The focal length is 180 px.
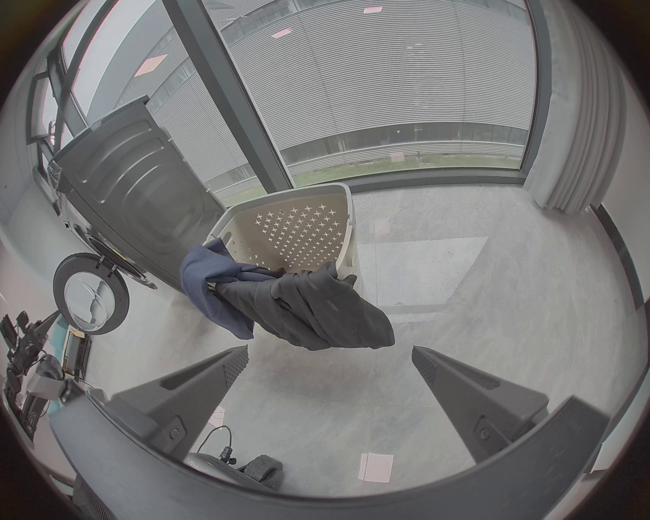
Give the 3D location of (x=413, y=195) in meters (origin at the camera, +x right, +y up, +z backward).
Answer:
(0.437, 0.318, -0.790)

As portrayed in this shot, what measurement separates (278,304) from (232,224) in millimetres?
327

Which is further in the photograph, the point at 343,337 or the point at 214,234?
the point at 214,234

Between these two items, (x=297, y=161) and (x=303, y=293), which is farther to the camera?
(x=297, y=161)

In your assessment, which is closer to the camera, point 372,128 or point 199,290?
point 199,290

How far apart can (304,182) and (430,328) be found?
962 mm

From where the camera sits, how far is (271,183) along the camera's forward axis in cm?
84.6

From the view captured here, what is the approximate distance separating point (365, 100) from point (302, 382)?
110.6 cm

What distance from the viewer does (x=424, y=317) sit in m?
0.475

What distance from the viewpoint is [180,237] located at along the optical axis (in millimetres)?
499

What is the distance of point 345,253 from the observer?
26.1cm

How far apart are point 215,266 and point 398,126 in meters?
0.923

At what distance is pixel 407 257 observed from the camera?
0.610m

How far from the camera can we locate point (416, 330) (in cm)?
46.1

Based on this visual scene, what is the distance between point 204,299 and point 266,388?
0.378 m

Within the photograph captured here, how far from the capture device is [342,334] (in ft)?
0.989

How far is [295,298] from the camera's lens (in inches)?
10.07

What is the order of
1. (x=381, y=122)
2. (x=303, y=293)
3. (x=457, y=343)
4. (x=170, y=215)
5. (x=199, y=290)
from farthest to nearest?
(x=381, y=122) > (x=170, y=215) > (x=457, y=343) > (x=199, y=290) > (x=303, y=293)

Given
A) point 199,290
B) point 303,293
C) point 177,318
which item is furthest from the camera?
point 177,318

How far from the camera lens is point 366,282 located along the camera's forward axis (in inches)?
23.76

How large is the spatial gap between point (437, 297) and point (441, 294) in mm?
18

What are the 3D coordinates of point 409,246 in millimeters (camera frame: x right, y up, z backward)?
(319, 52, -636)

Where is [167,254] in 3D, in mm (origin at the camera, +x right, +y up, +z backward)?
(-513, 18, -452)
